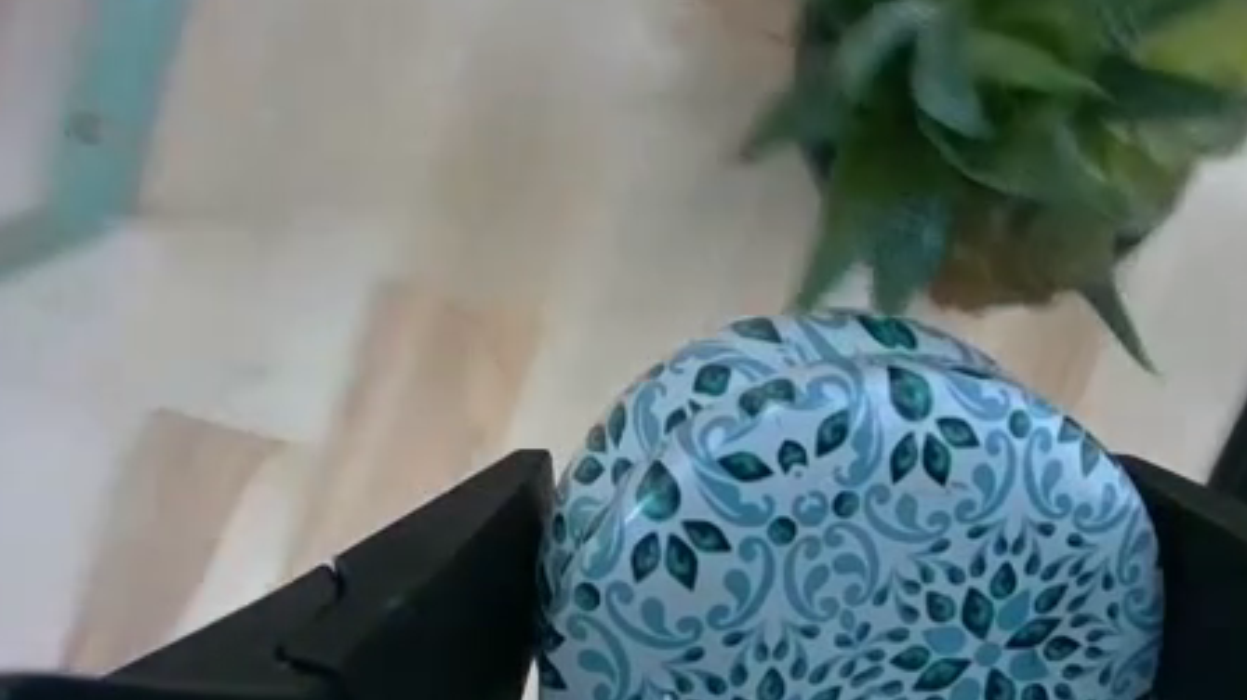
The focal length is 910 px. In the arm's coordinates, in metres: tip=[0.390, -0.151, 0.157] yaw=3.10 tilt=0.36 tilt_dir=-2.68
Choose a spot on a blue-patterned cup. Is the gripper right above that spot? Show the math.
Blue-patterned cup: at (846, 578)
Spot straight below the gripper: (830, 493)
Gap right in the picture ≈ -0.011 m
Gap up in the picture ≈ 0.004 m
Picture right, in the arm's axes = (cos(yaw), sin(yaw)) = (cos(3.10), sin(3.10)) = (-0.999, 0.042)
Picture up, in the arm's axes = (-sin(yaw), cos(yaw)) = (-0.042, -0.999)
Move = gap right × picture right + gap up × picture up = -0.011 × (-0.999, 0.042) + 0.004 × (-0.042, -0.999) = (0.011, -0.004) m
Goal = tip + move = (0.390, -0.151) + (0.011, -0.004) = (0.401, -0.155) m
Length of the move = √(0.011² + (-0.004)²) = 0.012 m
Lined up (within 0.02 m)? 0.012 < 0.02, so yes
